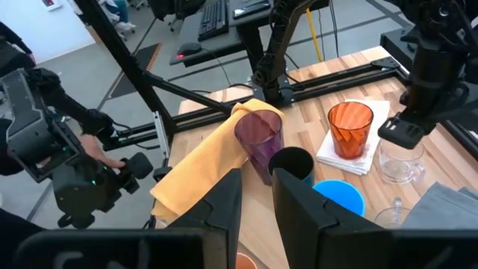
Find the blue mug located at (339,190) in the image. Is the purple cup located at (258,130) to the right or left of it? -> left
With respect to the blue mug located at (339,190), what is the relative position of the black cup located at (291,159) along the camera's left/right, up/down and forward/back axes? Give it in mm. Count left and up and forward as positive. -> 75, 51, 27
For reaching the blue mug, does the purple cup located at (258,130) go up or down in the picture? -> down
